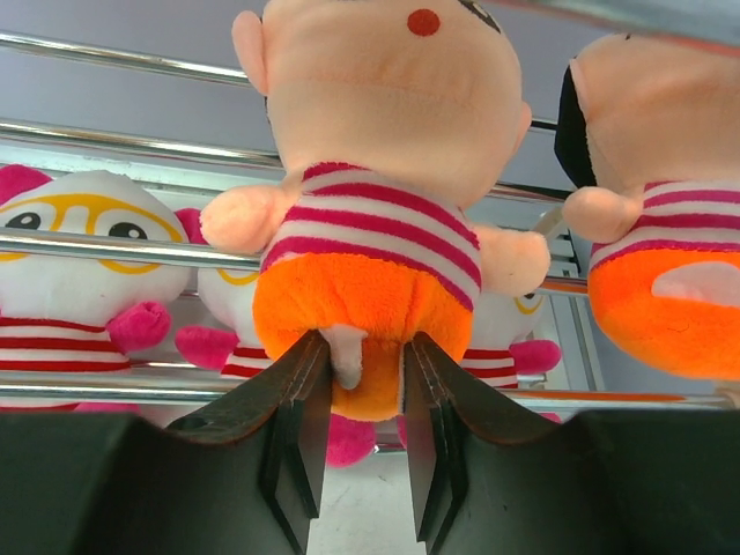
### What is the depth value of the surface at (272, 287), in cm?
13.7

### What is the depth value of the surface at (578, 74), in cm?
20.8

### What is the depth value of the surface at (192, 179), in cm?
43.8

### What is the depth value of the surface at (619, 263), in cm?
18.3

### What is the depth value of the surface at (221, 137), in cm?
40.3

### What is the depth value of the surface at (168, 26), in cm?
30.5

